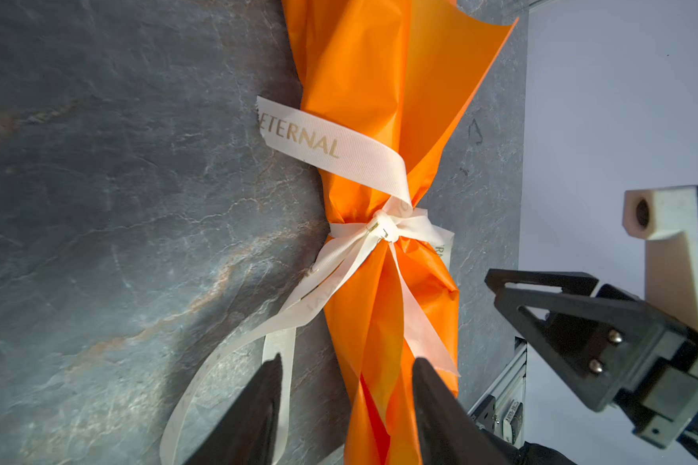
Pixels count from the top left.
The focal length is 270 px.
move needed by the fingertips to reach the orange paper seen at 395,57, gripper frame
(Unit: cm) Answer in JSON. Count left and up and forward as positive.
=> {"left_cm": -3.1, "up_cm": 9.8, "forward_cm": 10.1}
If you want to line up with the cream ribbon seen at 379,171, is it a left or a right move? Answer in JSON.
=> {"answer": "right"}
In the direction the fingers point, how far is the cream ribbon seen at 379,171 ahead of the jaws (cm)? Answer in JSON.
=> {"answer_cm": 8.9}
